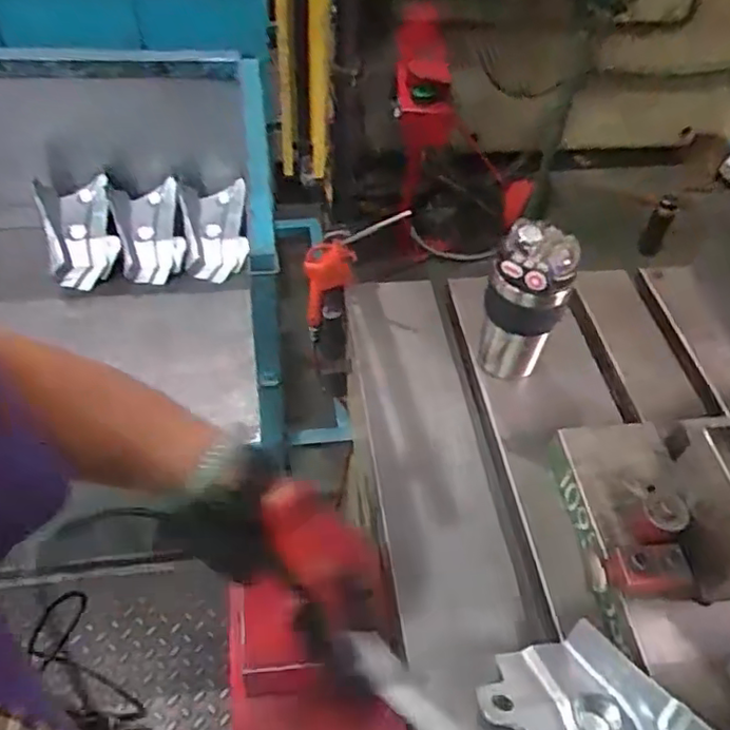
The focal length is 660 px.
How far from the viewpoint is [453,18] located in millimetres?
1756

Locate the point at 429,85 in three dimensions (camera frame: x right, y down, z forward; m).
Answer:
(0.160, -0.688, 1.613)

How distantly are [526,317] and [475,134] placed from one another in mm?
1579

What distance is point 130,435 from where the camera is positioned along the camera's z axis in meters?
0.43

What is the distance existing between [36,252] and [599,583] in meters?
1.14

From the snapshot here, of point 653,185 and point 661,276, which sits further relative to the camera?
point 653,185

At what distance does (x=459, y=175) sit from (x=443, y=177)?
55mm

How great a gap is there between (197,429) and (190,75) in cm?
89.9

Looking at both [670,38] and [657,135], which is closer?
[670,38]

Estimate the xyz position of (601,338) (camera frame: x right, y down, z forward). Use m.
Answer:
(0.268, -0.030, 0.740)

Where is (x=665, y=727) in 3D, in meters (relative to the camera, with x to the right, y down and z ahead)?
(0.218, 0.263, 0.475)

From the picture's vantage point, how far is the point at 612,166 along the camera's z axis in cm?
236.8

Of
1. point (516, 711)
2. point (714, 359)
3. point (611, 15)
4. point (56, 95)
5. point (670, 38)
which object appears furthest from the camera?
point (670, 38)

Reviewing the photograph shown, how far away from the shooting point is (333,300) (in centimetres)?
85.3

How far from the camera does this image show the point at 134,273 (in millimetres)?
1259

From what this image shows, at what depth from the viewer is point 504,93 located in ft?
6.02

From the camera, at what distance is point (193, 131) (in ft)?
4.28

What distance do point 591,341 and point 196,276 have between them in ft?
2.66

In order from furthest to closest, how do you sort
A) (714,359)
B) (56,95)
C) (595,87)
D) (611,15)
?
(595,87) > (611,15) > (56,95) > (714,359)

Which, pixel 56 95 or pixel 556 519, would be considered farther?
pixel 56 95

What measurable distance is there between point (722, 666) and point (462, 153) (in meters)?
1.92

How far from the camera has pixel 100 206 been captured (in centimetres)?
124.0

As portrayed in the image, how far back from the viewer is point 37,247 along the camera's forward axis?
4.088 ft
